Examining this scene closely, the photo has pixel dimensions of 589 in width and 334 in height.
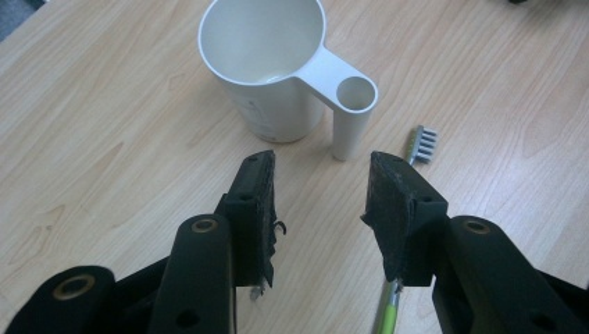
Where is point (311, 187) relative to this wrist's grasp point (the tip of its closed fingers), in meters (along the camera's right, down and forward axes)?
(0.004, 0.014, 0.131)

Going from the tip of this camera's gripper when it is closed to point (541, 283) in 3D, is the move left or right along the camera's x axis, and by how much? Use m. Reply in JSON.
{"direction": "right", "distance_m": 0.034}

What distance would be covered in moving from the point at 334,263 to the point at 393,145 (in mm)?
106

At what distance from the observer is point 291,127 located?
0.731ft

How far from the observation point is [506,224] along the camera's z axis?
21.9cm

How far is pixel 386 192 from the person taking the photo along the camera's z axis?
3.60 inches

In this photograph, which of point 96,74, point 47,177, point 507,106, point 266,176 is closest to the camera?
point 266,176

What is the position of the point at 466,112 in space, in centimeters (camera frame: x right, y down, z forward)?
(14.2, -4.6, 24.8)

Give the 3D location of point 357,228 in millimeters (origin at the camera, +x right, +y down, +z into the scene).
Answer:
(48, 47, 230)

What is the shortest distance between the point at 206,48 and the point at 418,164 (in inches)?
6.96

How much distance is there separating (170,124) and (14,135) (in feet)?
0.508

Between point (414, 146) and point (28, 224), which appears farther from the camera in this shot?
point (28, 224)

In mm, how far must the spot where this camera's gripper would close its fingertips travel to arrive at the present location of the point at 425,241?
45

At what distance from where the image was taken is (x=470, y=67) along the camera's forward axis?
0.851 feet

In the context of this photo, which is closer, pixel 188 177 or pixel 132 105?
pixel 188 177

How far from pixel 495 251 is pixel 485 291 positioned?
0.044 feet

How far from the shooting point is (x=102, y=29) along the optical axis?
311 millimetres

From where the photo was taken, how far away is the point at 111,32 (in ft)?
1.012

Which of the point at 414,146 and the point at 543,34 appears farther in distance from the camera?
the point at 543,34

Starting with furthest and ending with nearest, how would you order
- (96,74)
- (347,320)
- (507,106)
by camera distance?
(96,74) > (507,106) > (347,320)

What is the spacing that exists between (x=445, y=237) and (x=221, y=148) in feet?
0.706

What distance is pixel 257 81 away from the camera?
257 mm

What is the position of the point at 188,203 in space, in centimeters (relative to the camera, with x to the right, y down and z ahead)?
(-8.8, 3.0, 24.9)

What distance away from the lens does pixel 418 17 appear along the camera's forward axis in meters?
0.278

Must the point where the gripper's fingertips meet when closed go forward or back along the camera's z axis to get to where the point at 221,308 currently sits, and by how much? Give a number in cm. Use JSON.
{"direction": "back", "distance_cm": 6.1}

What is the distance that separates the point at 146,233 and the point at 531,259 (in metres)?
0.290

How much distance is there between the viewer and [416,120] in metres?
0.250
